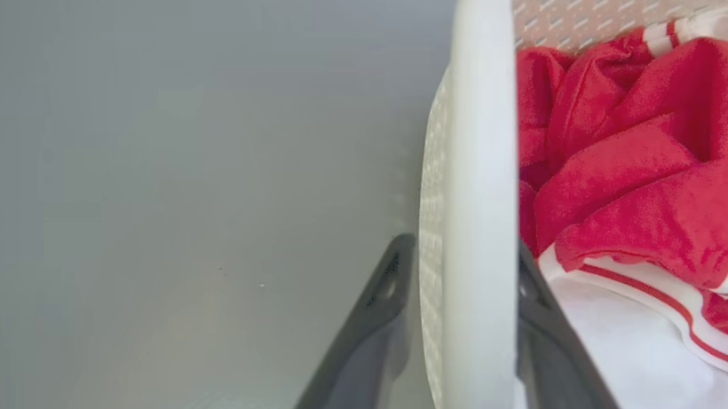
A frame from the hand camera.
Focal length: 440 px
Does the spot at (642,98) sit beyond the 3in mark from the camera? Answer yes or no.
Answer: yes
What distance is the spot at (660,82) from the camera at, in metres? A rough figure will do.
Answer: about 0.16m
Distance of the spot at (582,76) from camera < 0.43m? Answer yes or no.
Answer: yes
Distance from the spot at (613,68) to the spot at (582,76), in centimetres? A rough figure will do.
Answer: about 2cm
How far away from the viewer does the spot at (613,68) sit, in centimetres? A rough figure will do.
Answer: about 18cm
